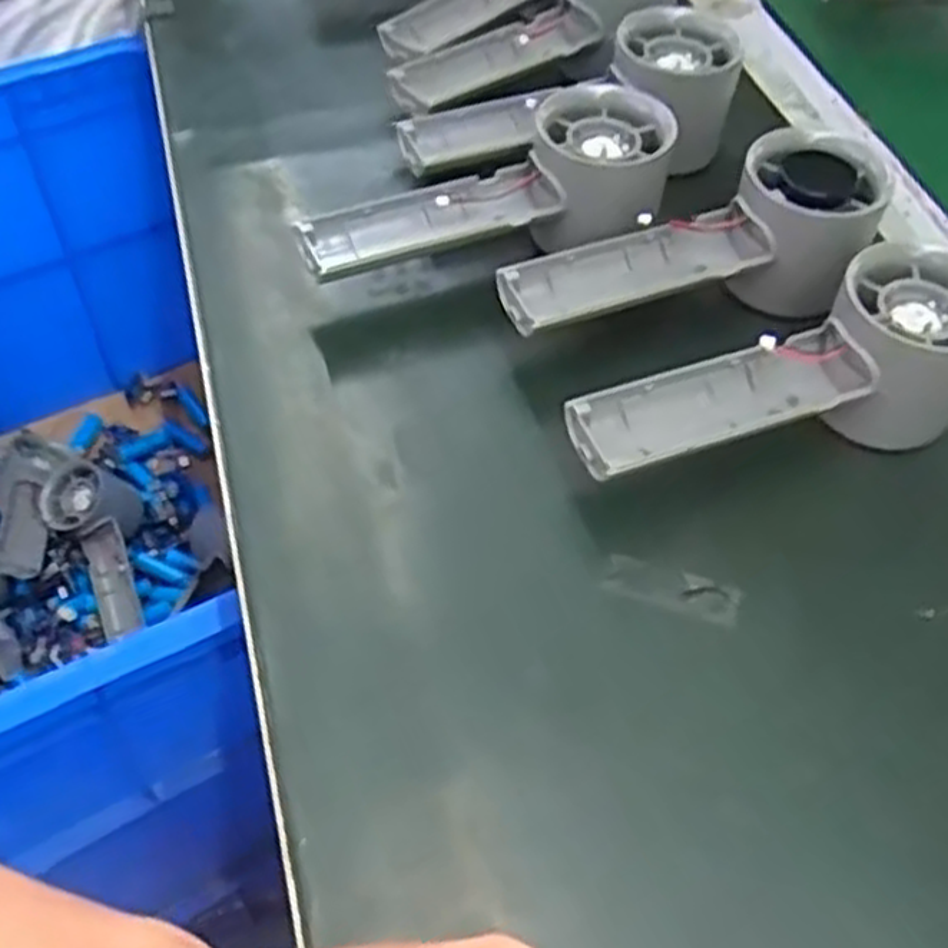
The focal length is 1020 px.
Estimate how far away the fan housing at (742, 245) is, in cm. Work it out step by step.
Endpoints: (522, 335), (877, 157)
Actual size ≈ 16.3 cm
Apparent size = √((877 - 522)² + (335 - 157)²) = 397 px
Depth = focal length × actual size / apparent size = 1020 × 16.3 / 397 = 41.9 cm
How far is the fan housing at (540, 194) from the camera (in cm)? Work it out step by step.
Endpoints: (297, 232), (679, 132)
Actual size ≈ 17.0 cm
Apparent size = √((679 - 297)² + (232 - 132)²) = 395 px
Depth = focal length × actual size / apparent size = 1020 × 17.0 / 395 = 43.9 cm
